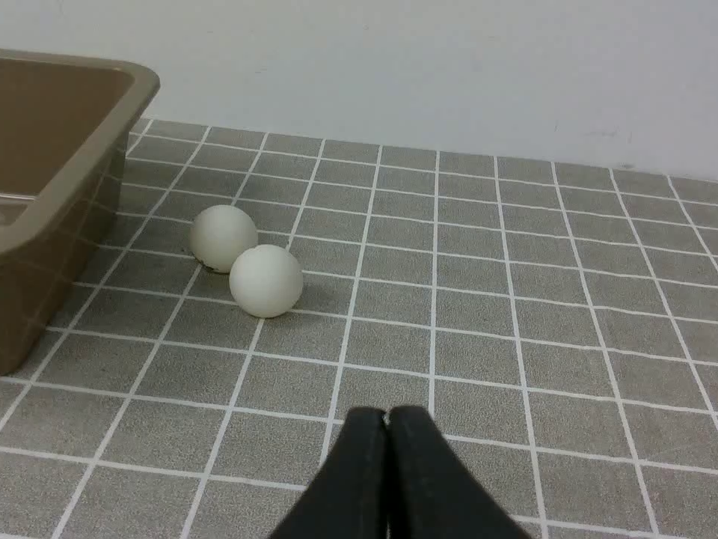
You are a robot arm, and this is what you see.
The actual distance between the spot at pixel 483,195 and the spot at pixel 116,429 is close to 324 mm.
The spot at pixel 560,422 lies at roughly 334 mm from the camera.
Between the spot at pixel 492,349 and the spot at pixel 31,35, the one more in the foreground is the spot at pixel 492,349.
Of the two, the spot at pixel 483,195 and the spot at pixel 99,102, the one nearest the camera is the spot at pixel 99,102.
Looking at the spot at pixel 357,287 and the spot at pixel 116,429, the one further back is the spot at pixel 357,287.
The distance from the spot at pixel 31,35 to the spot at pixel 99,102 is 169 mm.
